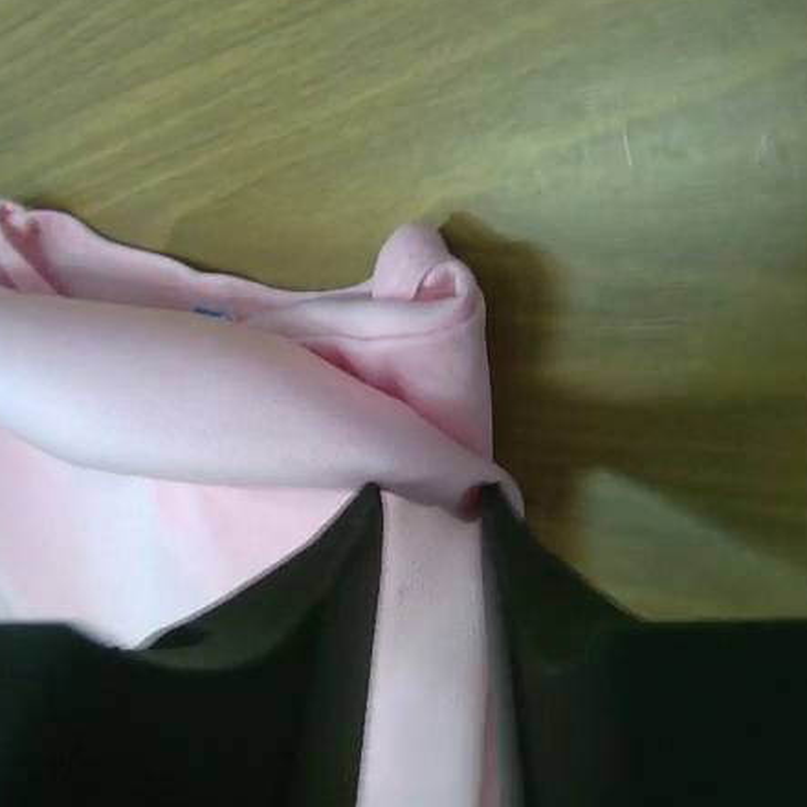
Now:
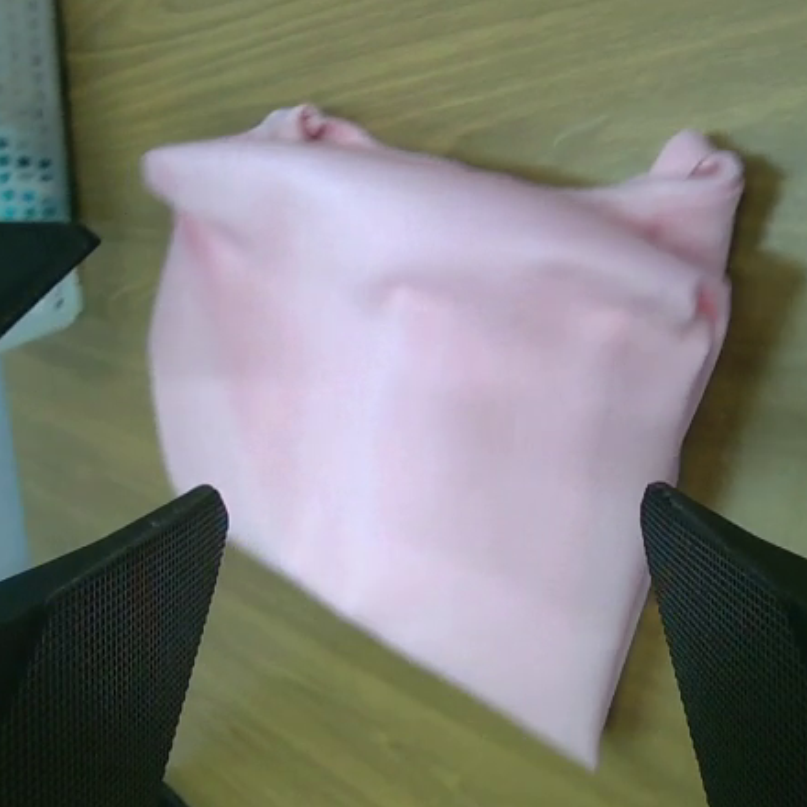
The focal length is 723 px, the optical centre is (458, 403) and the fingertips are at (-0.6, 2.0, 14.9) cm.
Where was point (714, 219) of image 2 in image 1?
[458, 361]
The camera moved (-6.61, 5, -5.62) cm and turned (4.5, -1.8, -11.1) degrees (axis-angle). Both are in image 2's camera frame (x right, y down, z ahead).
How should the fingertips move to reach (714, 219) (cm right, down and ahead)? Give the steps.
In image 1: (458, 361)
Lens distortion: small
Without the rotation = (458, 361) rotated by (-4.5, 1.8, 11.1) degrees = (483, 420)
Disparity in x = 483 - 714 = -231 px
Pixels from centre = 483 - 458 = 25 px
Depth = (focal length * move right - pixels from centre * move ahead) / disparity = (723 * (-6.61) - 25 * (-5.62)) / (-231) = (-4779.03 - (-140.5)) / (-231) = -4638.53 / (-231) = 20.1 cm
Right of the camera = (x - centre x) * depth / focal length = (714 - 458) * 20.1 / 723 = 7.1 cm
Down from the camera = (y - centre y) * depth / focal length = (219 - 403) * 20.1 / 723 = -5.1 cm
Offset = (right, down, depth) - fingertips = (7.1, -5.1, 20.1) - (-0.6, 2.0, 14.9) = (7.7, -7.1, 5.2) cm
If I closed now, would that point be between the fingertips? no
